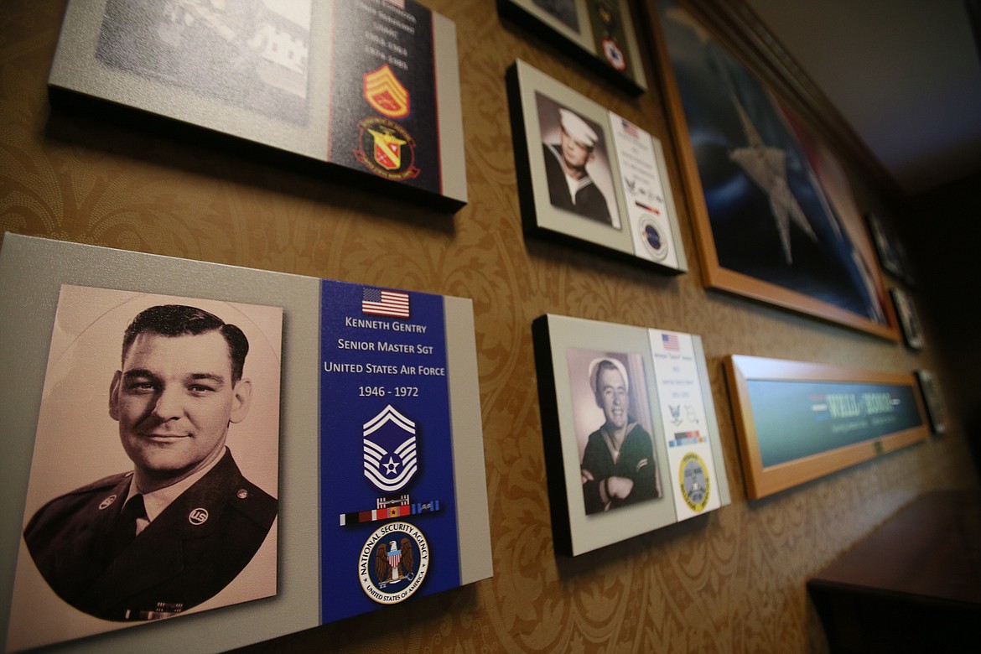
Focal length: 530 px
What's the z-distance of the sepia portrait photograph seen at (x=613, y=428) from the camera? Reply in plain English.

The distance between the lens and the sepia portrait photograph seen at (x=613, y=428) is 48.1cm.

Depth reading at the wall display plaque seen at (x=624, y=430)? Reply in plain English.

The estimated depth of the wall display plaque seen at (x=624, y=430) from the camera is 49.1cm.

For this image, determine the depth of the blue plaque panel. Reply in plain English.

The depth of the blue plaque panel is 34.2cm.

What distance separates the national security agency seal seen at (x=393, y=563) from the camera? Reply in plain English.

The national security agency seal seen at (x=393, y=563) has a depth from the camera of 32.8cm.

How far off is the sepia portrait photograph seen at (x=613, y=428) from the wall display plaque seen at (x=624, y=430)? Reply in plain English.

Measured in 3D, the distance from the wall display plaque seen at (x=624, y=430) to the sepia portrait photograph seen at (x=613, y=428) is 1.6cm.

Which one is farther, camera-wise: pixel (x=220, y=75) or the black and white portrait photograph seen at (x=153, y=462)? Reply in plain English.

Of the two, pixel (x=220, y=75) and the black and white portrait photograph seen at (x=153, y=462), the farther is pixel (x=220, y=75).

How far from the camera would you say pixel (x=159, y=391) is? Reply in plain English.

Looking through the camera, pixel (x=159, y=391) is about 28.3cm away.

